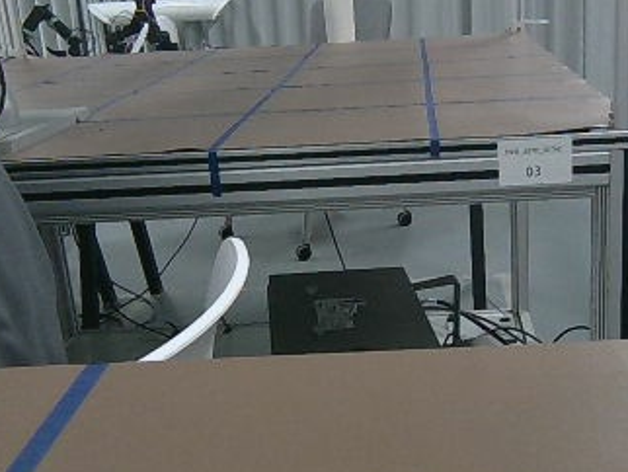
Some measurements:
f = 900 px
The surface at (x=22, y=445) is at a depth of 0.363 metres.
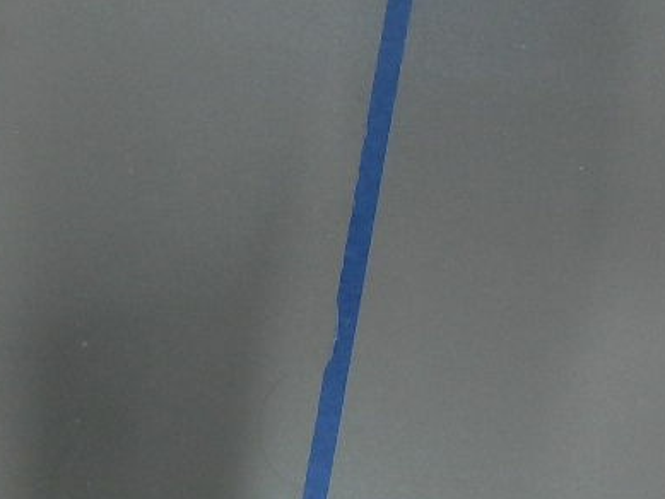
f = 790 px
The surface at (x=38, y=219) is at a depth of 0.335 metres.
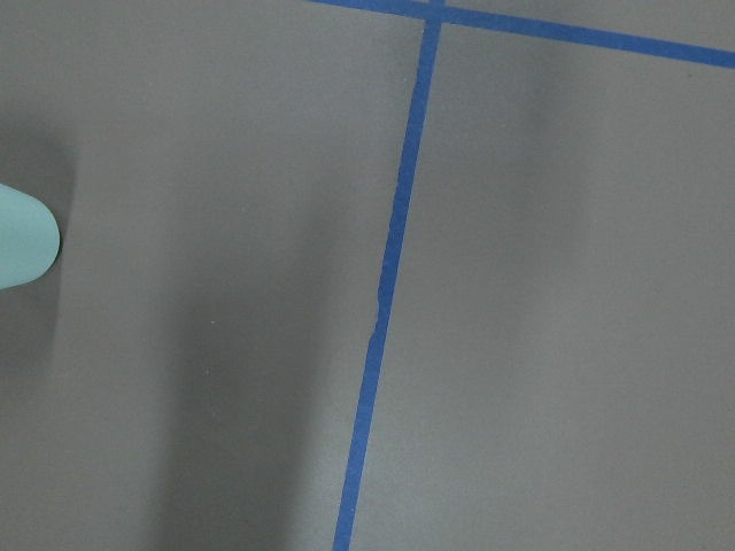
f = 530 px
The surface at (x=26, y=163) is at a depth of 0.338 metres.
